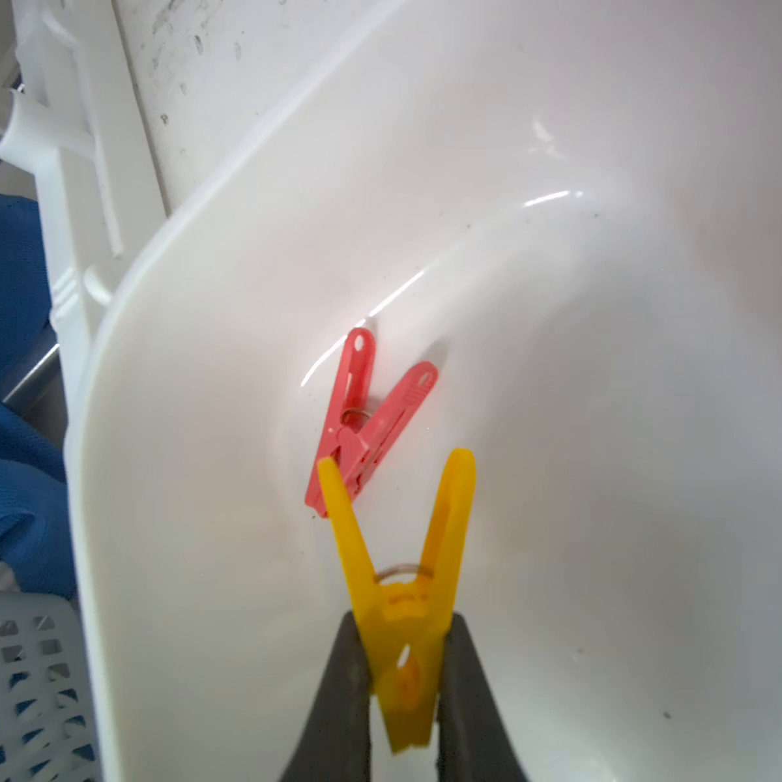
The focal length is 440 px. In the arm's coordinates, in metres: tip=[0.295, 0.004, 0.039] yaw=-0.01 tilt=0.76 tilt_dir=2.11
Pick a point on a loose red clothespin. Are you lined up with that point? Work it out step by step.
Loose red clothespin: at (365, 419)
Spot straight below the gripper: (462, 598)
Offset right in the image ≈ -0.030 m
Offset up in the image ≈ 0.049 m
Image right, in the arm's axes = (cos(yaw), sin(yaw)) = (cos(-0.01), sin(-0.01)) = (1.000, -0.010)
Image up, in the arm's axes = (-sin(yaw), cos(yaw)) = (0.010, 1.000)
Move = offset right × image right + offset up × image up = -0.030 × (1.000, -0.010) + 0.049 × (0.010, 1.000) = (-0.030, 0.049) m
New position = tip + move = (0.295, 0.004) + (-0.030, 0.049) = (0.265, 0.053) m
Distance to move = √((-0.030)² + 0.049²) = 0.057 m
Lined up (within 0.02 m)? 0.057 ≥ 0.02, so no
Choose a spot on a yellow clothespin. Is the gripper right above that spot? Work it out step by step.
Yellow clothespin: at (403, 595)
Spot straight below the gripper: (462, 598)
Offset right in the image ≈ 0.002 m
Offset up in the image ≈ 0.011 m
Image right, in the arm's axes = (cos(yaw), sin(yaw)) = (cos(-0.01), sin(-0.01)) = (1.000, -0.010)
Image up, in the arm's axes = (-sin(yaw), cos(yaw)) = (0.010, 1.000)
Move = offset right × image right + offset up × image up = 0.002 × (1.000, -0.010) + 0.011 × (0.010, 1.000) = (0.002, 0.011) m
New position = tip + move = (0.295, 0.004) + (0.002, 0.011) = (0.297, 0.015) m
Distance to move = √(0.002² + 0.011²) = 0.011 m
Lined up (within 0.02 m)? 0.011 < 0.02, so yes
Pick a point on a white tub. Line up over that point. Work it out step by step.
White tub: at (691, 305)
Spot straight below the gripper: (462, 598)
Offset right in the image ≈ 0.060 m
Offset up in the image ≈ 0.071 m
Image right, in the arm's axes = (cos(yaw), sin(yaw)) = (cos(-0.01), sin(-0.01)) = (1.000, -0.010)
Image up, in the arm's axes = (-sin(yaw), cos(yaw)) = (0.010, 1.000)
Move = offset right × image right + offset up × image up = 0.060 × (1.000, -0.010) + 0.071 × (0.010, 1.000) = (0.061, 0.070) m
New position = tip + move = (0.295, 0.004) + (0.061, 0.070) = (0.356, 0.074) m
Distance to move = √(0.061² + 0.070²) = 0.093 m
Already lined up (within 0.02 m)? 0.093 ≥ 0.02, so no
